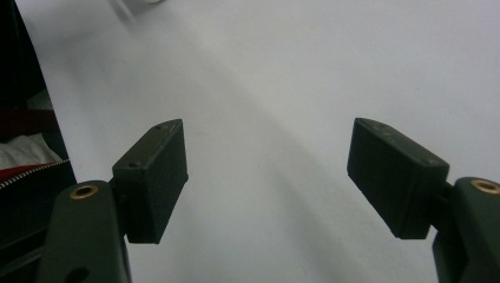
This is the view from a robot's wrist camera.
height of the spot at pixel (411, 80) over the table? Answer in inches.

0 inches

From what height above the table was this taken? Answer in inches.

7 inches

